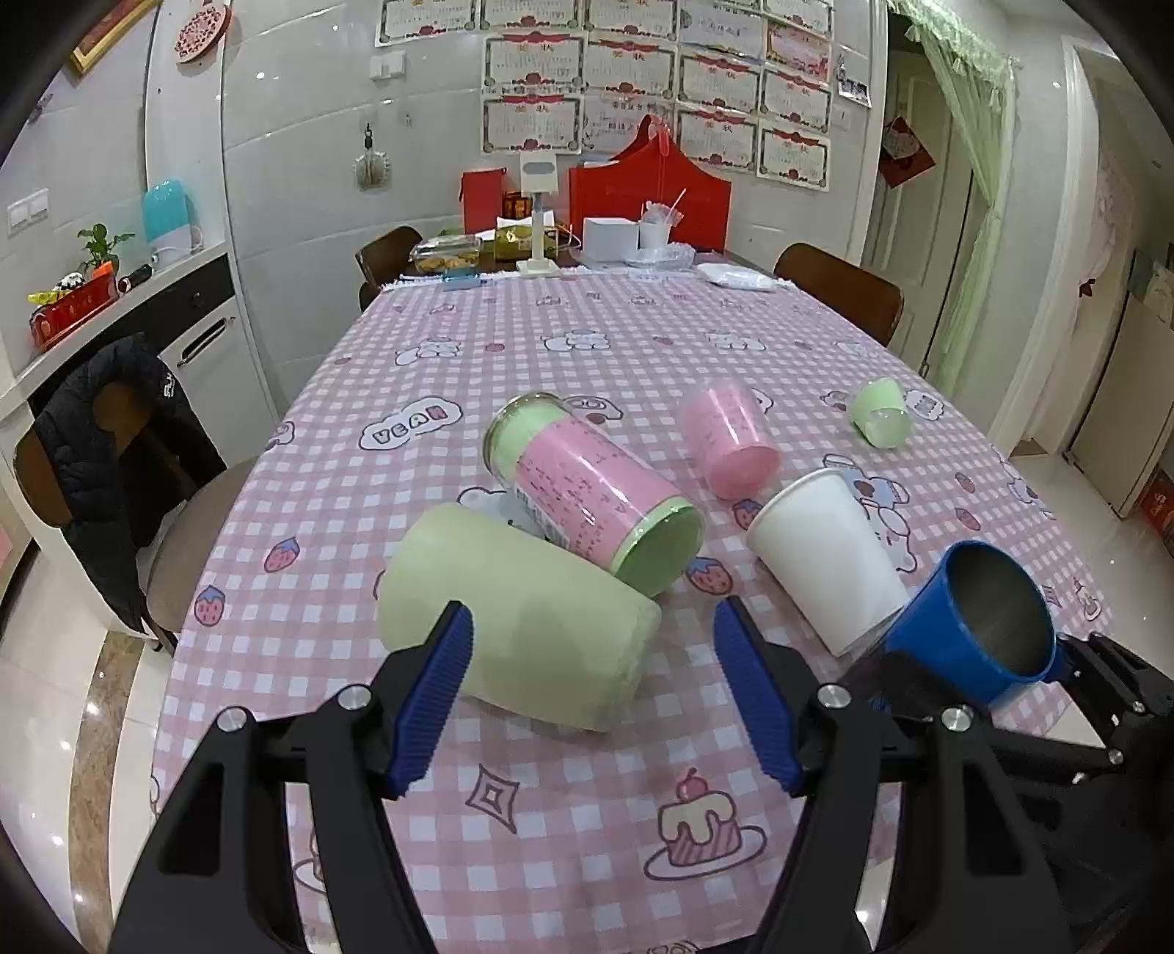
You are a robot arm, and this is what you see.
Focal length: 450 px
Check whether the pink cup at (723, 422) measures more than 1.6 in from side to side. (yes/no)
Yes.
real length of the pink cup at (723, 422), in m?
Somewhere around 0.086 m.
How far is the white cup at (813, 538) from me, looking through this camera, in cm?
The white cup at (813, 538) sits about 21.0 cm away.
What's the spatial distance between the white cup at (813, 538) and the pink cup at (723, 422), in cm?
It's about 11.2 cm.
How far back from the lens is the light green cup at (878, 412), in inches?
Around 13.9 in.
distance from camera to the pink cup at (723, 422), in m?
Its depth is about 0.294 m.
